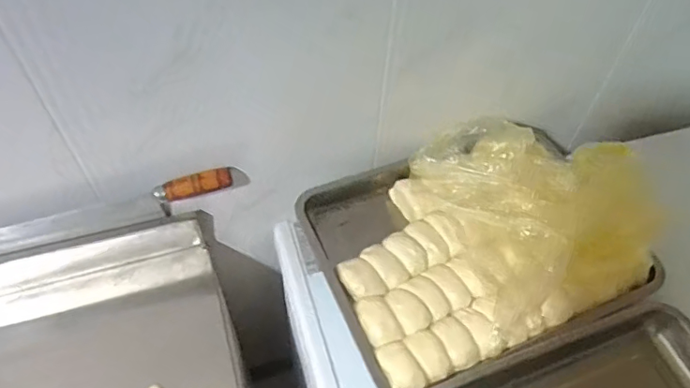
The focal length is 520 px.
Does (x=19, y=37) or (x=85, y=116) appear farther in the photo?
(x=85, y=116)

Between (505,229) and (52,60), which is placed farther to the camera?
(505,229)

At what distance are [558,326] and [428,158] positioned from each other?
281mm

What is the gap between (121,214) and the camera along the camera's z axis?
745 millimetres

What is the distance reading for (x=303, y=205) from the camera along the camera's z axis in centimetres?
77.1

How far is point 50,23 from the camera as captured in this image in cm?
52.8

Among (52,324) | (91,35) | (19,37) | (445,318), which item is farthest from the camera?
(52,324)

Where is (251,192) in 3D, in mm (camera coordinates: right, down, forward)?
(-143, -2, 802)

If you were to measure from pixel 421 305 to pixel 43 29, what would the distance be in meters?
0.529

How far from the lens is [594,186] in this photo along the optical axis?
0.690 m

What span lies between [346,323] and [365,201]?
0.752 feet

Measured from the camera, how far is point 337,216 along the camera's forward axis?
79.7cm

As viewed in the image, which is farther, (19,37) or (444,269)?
(444,269)

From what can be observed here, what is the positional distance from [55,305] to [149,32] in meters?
0.451

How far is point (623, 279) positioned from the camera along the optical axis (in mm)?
690

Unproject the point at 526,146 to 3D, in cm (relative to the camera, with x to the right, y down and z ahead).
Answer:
(24.2, -6.3, 69.7)

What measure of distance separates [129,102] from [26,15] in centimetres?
15.2

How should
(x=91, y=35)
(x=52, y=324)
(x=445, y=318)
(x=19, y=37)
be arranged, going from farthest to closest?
(x=52, y=324) > (x=445, y=318) > (x=91, y=35) > (x=19, y=37)

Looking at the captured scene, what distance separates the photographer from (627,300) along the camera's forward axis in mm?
685

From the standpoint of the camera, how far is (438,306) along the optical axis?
26.49 inches

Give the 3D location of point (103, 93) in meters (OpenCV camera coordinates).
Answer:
(-0.280, -0.117, 0.606)

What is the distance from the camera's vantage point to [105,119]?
62.9cm

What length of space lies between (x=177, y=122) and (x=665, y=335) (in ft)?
2.270
